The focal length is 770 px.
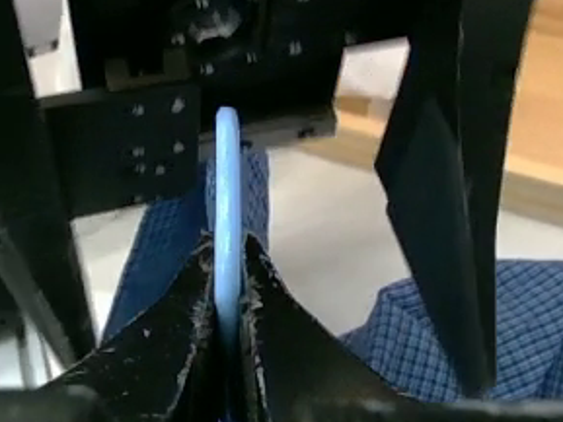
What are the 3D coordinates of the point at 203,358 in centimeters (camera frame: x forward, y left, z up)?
(9.2, 0.9, -1.7)

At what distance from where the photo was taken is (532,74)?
72.9 centimetres

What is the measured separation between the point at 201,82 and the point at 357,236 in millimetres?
457

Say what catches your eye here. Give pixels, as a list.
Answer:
- hanger (226, 158)

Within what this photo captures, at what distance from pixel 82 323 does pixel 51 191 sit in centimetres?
3.2

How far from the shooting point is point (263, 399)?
0.078 metres

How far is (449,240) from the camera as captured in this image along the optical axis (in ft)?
0.660

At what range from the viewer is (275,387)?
81 millimetres

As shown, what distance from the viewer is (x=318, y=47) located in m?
0.192

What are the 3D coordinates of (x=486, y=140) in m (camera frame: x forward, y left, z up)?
(0.185, -0.049, 0.017)

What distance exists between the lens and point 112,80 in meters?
0.180

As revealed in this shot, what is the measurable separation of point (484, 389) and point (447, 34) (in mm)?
95

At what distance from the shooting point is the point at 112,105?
18.1 centimetres

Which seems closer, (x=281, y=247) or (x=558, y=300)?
(x=558, y=300)

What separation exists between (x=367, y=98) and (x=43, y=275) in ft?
1.765

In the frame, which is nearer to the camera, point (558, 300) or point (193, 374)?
point (193, 374)

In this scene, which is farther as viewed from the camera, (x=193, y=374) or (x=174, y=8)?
(x=174, y=8)

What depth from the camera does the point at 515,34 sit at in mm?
178
